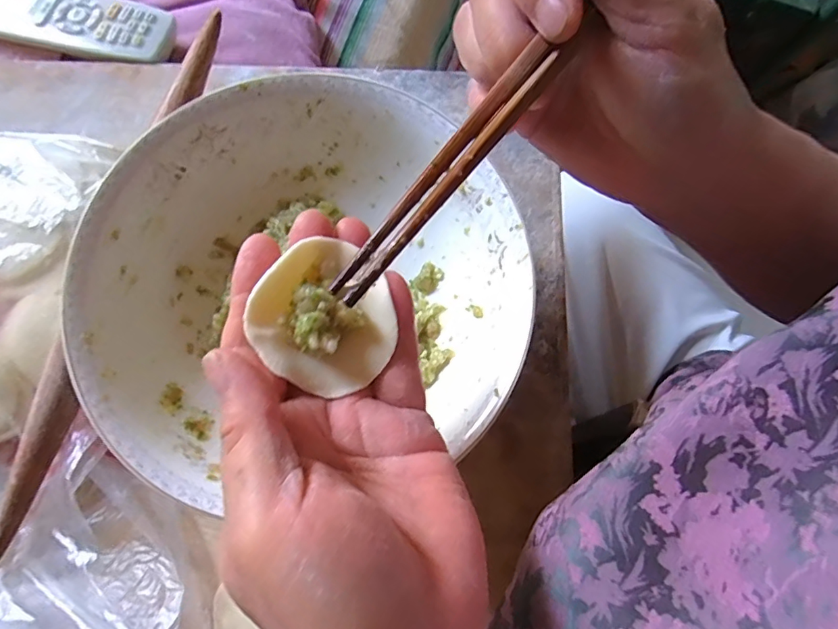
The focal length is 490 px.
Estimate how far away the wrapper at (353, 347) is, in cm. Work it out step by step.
Endpoints: (319, 236), (320, 397)
Real span ≈ 5.7 cm
Apparent span = √((320 − 319)² + (397 − 236)²) = 161 px
Depth = focal length × real span ÷ apparent span = 490 × 5.7 ÷ 161 = 17.3 cm
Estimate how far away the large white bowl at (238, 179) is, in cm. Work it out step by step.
Endpoints: (61, 296), (535, 293)
Real span ≈ 26.0 cm
Apparent span = √((535 − 61)² + (296 − 293)²) = 474 px
Depth = focal length × real span ÷ apparent span = 490 × 26.0 ÷ 474 = 26.9 cm
